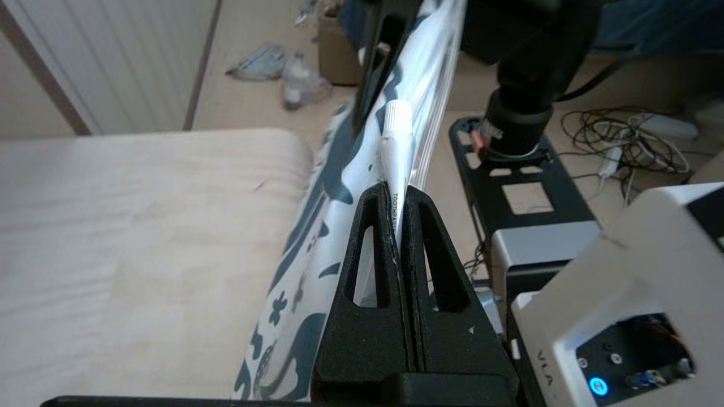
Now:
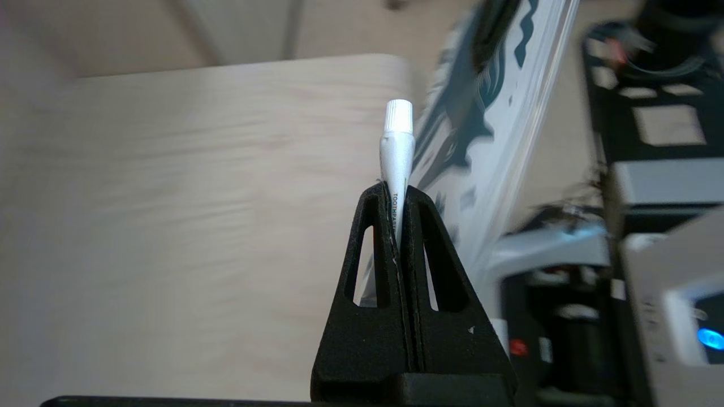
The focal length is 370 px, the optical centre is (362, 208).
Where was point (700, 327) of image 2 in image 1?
[587, 375]
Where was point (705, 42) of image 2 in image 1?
[542, 133]
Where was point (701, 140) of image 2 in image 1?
[550, 208]
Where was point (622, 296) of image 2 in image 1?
[518, 355]
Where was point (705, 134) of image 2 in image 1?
[552, 204]
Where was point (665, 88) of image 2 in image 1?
[516, 168]
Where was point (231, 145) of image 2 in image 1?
[94, 218]
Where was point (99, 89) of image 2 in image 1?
out of view
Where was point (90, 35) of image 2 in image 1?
out of view
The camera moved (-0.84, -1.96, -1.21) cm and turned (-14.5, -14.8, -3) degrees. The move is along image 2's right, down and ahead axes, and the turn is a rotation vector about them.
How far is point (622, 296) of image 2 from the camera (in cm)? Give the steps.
Same point in image 1: (518, 355)
Lens distortion: small
Without the rotation = (518, 355) rotated by (14.5, 14.8, 3) degrees = (623, 279)
Disparity in y = 279 − 296 = -17 px
Pixels from centre = 279 − 208 = 71 px
Depth = (focal length × move down − pixels from centre × move ahead) / disparity = (370 × (-1.96) − 71 × (-1.21)) / (-17) = (-725.2 − (-85.91)) / (-17) = -639.29 / (-17) = 37.6 cm
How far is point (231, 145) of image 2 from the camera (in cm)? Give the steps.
Same point in image 1: (94, 218)
Lens distortion: small
Without the rotation = (94, 218) rotated by (14.5, 14.8, 3) degrees = (216, 117)
Disparity in y = 117 − 145 = -28 px
Pixels from centre = 117 − 208 = -91 px
Depth = (focal length × move down − pixels from centre × move ahead) / disparity = (370 × (-1.96) − (-91) × (-1.21)) / (-28) = (-725.2 − 110.11) / (-28) = -835.31 / (-28) = 29.8 cm
